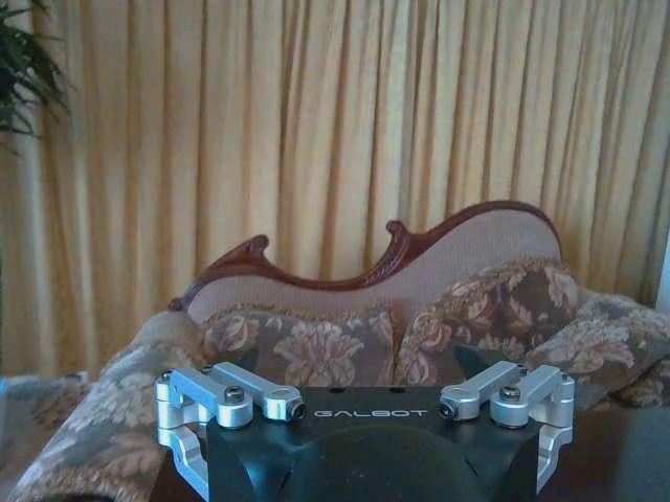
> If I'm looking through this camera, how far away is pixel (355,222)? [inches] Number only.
87.7
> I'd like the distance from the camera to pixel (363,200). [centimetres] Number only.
220.4
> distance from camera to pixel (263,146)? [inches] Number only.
81.7
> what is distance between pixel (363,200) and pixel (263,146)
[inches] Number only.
23.1
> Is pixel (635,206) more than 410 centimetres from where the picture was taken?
no
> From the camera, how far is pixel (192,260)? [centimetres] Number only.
211.5
